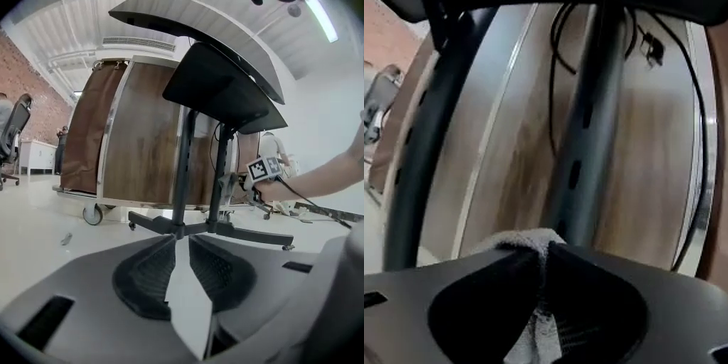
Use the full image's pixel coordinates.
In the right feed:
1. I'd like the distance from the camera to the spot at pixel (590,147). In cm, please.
about 14.0 centimetres
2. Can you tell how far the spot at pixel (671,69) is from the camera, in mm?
about 212 millimetres
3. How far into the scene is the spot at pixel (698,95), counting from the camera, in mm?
about 198 millimetres
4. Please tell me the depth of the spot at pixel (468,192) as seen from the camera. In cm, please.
about 33.6 centimetres
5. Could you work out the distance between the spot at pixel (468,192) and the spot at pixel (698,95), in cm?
about 42.5 centimetres
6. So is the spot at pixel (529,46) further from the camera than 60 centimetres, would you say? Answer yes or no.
no
